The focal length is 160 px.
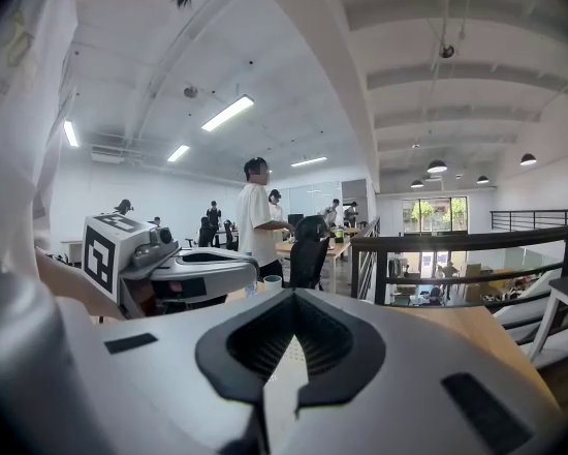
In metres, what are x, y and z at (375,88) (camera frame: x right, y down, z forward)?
(1.730, -2.650, 2.024)

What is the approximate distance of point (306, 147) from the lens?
5029 mm

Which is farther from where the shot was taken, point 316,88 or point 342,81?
point 316,88

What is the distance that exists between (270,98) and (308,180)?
332.7 centimetres

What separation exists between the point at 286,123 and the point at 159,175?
459.7 cm

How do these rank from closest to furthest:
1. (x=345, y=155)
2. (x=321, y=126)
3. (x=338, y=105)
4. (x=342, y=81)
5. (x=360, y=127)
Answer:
1. (x=342, y=81)
2. (x=360, y=127)
3. (x=338, y=105)
4. (x=321, y=126)
5. (x=345, y=155)

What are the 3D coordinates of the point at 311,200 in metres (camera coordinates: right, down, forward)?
(1.007, -1.005, 5.605)

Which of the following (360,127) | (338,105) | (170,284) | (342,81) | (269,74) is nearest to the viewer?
(170,284)

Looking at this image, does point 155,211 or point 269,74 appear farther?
point 155,211

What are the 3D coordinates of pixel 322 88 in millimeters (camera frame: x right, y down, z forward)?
(738, -2760, 2358)

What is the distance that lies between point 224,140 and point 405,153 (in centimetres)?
623.0

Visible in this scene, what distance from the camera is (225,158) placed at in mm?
5774

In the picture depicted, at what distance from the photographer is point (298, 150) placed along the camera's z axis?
526.3 centimetres

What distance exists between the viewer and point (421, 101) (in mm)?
2119

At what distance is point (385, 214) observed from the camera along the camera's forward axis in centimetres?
627.0

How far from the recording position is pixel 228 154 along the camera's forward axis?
5401 millimetres

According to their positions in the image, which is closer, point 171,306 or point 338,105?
point 171,306

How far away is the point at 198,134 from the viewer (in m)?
3.872

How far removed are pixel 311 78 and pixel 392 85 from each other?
1619 mm

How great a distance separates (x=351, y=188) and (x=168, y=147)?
6486mm

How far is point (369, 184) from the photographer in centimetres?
472.4

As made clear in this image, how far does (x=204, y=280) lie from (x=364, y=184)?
5616 millimetres

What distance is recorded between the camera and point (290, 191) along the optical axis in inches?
235.99
